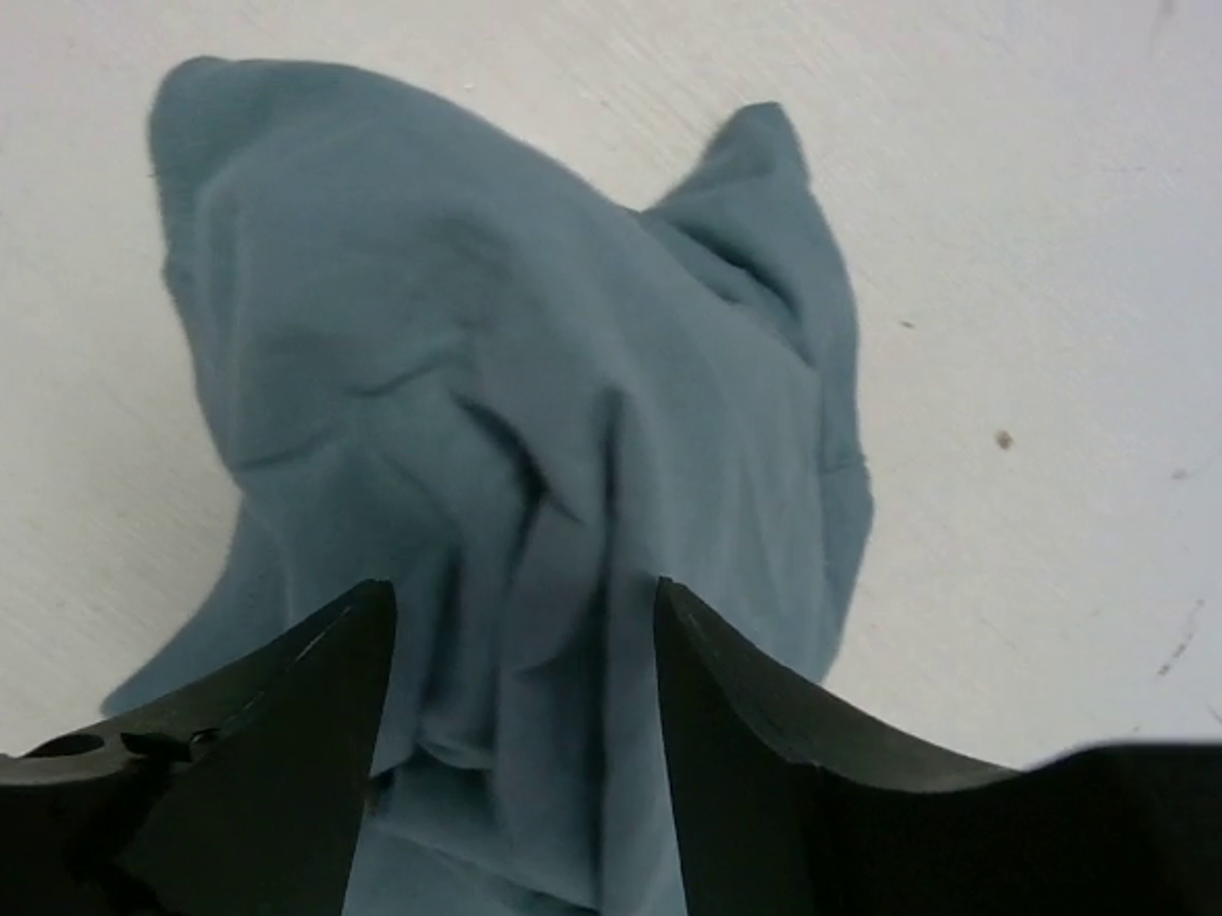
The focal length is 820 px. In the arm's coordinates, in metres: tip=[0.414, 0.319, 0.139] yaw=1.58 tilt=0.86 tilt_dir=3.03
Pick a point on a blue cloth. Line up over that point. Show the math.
Blue cloth: pixel (502, 394)
Spot straight below the gripper: (514, 591)
Offset right in the image ≈ -0.004 m
Offset up in the image ≈ 0.038 m
Image right, in the arm's axes = (cos(yaw), sin(yaw)) = (cos(1.58), sin(1.58)) = (-0.009, 1.000)
Image up, in the arm's axes = (-sin(yaw), cos(yaw)) = (-1.000, -0.009)
Move = offset right * image right + offset up * image up = -0.004 * (-0.009, 1.000) + 0.038 * (-1.000, -0.009) = (-0.038, -0.004) m
Target = tip + move = (0.414, 0.319) + (-0.038, -0.004) = (0.376, 0.315) m
Distance to move = sqrt((-0.038)^2 + (-0.004)^2) = 0.038 m
Lined up before moving (within 0.02 m)? 0.038 >= 0.02, so no
